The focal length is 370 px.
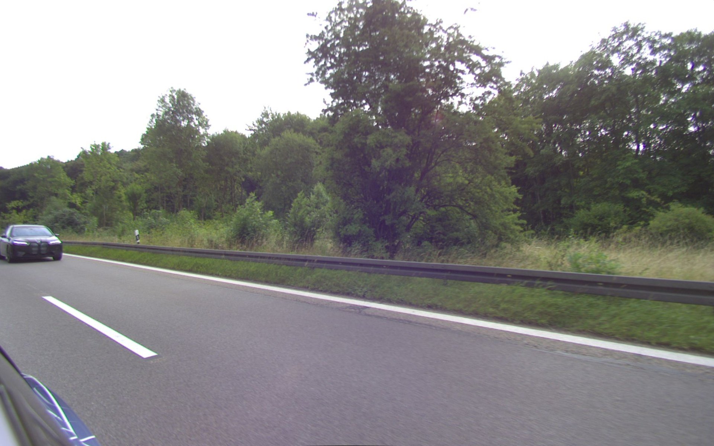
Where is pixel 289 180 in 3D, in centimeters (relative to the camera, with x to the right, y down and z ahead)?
(-590, -386, 3565)

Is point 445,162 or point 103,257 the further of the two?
point 103,257

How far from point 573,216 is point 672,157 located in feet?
31.5

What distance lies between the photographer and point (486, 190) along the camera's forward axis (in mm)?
11727

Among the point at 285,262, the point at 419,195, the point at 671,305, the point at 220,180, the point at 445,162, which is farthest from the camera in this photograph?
the point at 220,180

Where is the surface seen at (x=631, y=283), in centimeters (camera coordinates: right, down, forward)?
(399, 86, 528)

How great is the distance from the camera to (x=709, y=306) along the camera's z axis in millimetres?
4947

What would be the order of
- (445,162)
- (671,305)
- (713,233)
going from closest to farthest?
(671,305), (445,162), (713,233)

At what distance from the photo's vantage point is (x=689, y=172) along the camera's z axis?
2833cm

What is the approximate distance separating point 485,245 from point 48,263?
1879 cm

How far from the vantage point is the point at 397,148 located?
10758 millimetres

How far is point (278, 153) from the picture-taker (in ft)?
116

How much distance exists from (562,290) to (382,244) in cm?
661

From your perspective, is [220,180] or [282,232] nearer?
[282,232]

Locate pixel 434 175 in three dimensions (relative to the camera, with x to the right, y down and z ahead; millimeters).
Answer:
(2596, -1401, 11590)

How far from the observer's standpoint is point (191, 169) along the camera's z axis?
61.0 meters

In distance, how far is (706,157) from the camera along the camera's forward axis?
2792cm

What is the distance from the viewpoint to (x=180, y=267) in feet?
44.1

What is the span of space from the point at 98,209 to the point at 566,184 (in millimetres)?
69141

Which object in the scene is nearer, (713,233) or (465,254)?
(465,254)

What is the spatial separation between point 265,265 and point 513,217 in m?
7.73

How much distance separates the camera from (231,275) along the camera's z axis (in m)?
11.1

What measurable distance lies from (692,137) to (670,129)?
18.3 ft
